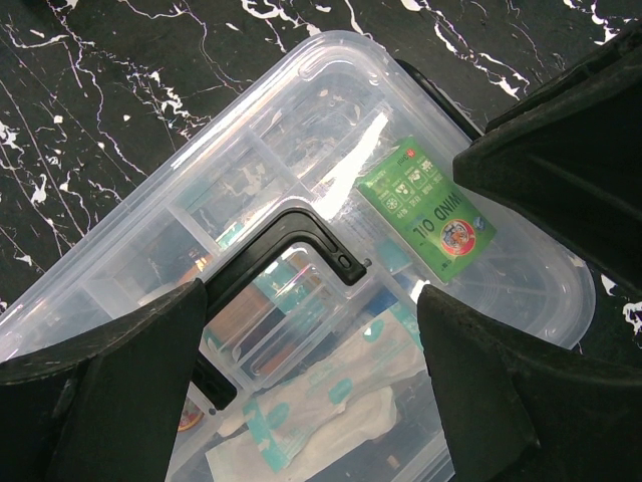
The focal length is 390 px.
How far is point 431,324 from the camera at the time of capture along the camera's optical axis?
131 mm

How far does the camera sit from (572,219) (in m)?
0.12

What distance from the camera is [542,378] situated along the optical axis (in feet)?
0.22

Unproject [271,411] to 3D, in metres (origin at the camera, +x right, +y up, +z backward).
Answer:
(-0.018, -0.072, -0.168)

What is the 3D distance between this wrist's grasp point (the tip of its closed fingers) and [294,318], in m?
0.01

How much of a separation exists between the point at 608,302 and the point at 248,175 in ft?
0.96

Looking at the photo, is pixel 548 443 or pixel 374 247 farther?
pixel 374 247

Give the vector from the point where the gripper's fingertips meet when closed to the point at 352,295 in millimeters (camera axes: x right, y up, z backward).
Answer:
(17, -1, -5)

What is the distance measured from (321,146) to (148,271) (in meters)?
0.08

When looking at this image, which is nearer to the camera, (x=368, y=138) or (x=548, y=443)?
(x=548, y=443)

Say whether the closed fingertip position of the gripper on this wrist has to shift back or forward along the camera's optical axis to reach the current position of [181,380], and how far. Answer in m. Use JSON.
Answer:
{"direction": "back", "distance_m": 0.024}

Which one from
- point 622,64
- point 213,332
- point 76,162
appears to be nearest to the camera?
point 622,64

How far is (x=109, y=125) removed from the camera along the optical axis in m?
0.28

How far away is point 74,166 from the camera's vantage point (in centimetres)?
27.9

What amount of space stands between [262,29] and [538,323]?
0.27 metres

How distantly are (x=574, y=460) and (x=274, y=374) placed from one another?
4.29 inches

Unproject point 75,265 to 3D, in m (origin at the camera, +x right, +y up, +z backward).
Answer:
(-0.091, -0.008, -0.150)

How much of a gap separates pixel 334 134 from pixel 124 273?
99 millimetres

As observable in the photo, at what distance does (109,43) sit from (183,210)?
8.29 inches

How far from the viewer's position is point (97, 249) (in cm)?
15.0

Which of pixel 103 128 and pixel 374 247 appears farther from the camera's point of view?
pixel 103 128

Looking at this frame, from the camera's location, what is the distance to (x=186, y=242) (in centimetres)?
15.2

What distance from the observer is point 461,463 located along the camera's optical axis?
0.341 feet

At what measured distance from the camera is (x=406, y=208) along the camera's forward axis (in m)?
0.16

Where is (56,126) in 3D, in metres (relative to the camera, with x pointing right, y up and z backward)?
(-0.185, 0.085, -0.280)

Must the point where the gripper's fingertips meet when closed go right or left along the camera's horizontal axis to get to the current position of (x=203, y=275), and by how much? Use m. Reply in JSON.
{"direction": "left", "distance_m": 0.041}

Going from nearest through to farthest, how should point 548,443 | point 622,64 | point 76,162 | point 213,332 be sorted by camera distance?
point 548,443 < point 622,64 < point 213,332 < point 76,162
